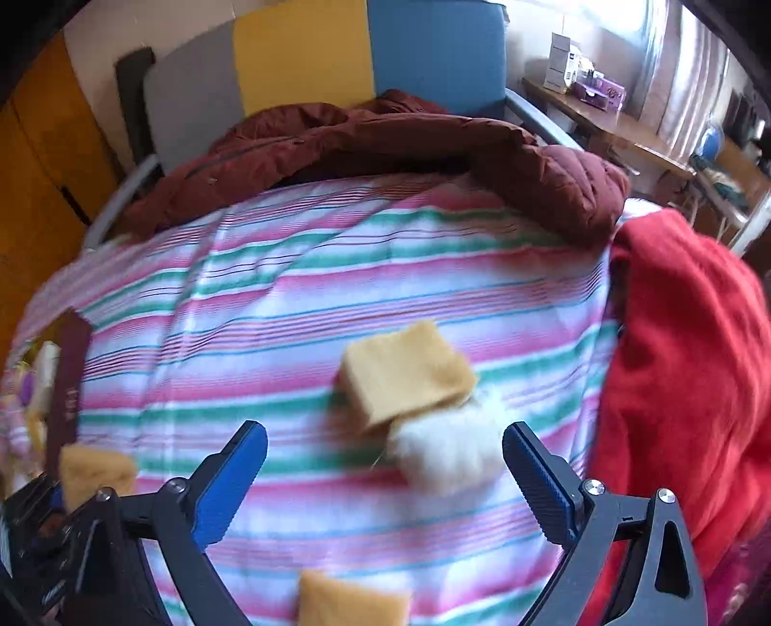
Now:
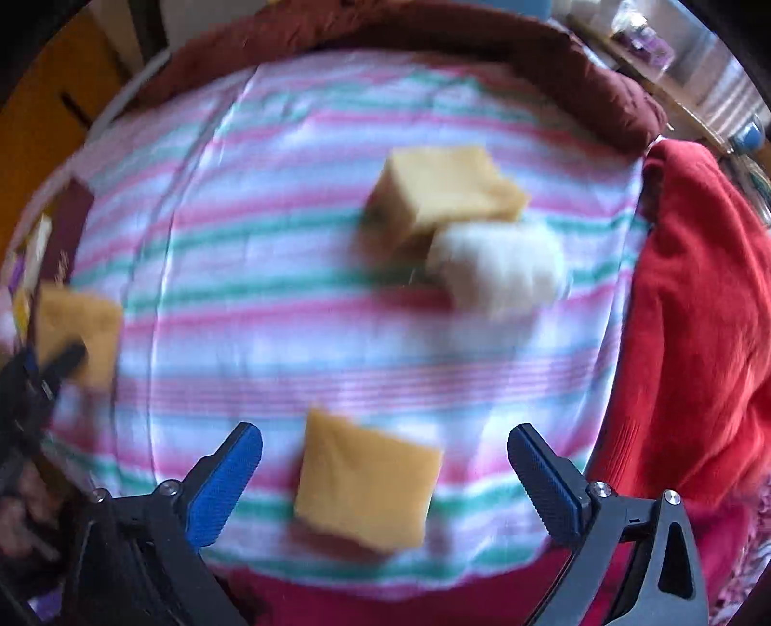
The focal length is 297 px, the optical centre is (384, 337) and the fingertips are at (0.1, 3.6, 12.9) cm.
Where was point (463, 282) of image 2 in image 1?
[414, 472]
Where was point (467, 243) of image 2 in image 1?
[415, 441]
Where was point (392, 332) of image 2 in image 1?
[365, 505]
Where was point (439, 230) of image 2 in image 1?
[393, 424]
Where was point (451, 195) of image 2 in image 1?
[401, 391]
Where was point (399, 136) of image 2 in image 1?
[360, 300]
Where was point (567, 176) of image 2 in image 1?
[529, 303]
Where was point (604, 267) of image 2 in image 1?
[565, 404]
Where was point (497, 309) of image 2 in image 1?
[449, 488]
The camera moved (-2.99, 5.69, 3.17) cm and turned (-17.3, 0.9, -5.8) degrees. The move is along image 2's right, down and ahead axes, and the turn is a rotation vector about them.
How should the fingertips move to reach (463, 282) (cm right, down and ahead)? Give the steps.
Match in image 1: (414, 472)
Lens distortion: too large to triangulate
Depth ~ 14.3 cm
Right of the camera ~ 4.0 cm
Down from the camera ~ -2.7 cm
From the fingertips = (right, down, depth) - fingertips = (4.0, -2.7, 14.3) - (0.1, 3.6, 12.9) = (3.9, -6.3, 1.4) cm
Between the fingers? no
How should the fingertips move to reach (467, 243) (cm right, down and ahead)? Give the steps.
Match in image 1: (415, 441)
Lens distortion: too large to triangulate
Depth ~ 13.9 cm
Right of the camera ~ 4.1 cm
Down from the camera ~ -4.7 cm
From the fingertips = (right, down, depth) - fingertips = (4.1, -4.7, 13.9) - (0.1, 3.6, 12.9) = (4.0, -8.3, 1.0) cm
Between the fingers? no
